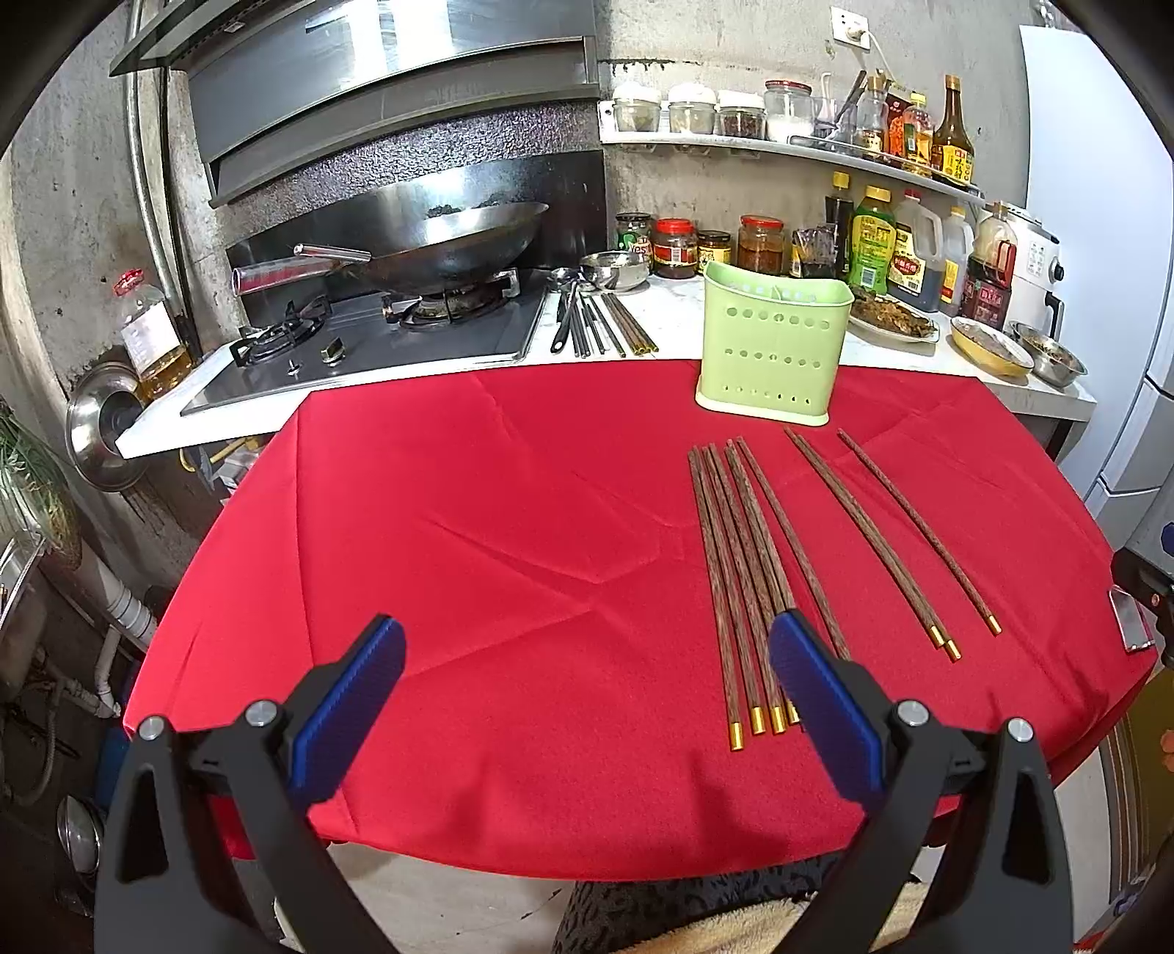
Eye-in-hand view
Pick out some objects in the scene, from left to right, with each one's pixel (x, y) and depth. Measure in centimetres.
1. black gas stove: [321, 340], 69.4 cm
2. stainless steel bowl: [614, 271], 70.5 cm
3. glass jar: [634, 230], 73.7 cm
4. glass jar: [674, 241], 73.6 cm
5. glass jar: [713, 245], 74.9 cm
6. brown wooden chopstick: [720, 597], 28.0 cm
7. brown wooden chopstick: [726, 546], 31.0 cm
8. brown wooden chopstick: [751, 574], 28.9 cm
9. glass jar: [761, 240], 70.7 cm
10. light green plastic basket: [773, 346], 37.4 cm
11. brown wooden chopstick: [836, 636], 24.5 cm
12. green yellow bottle: [874, 231], 66.2 cm
13. plate of food: [885, 318], 57.7 cm
14. plastic oil bottle: [915, 277], 67.5 cm
15. brown wooden chopstick: [932, 624], 23.6 cm

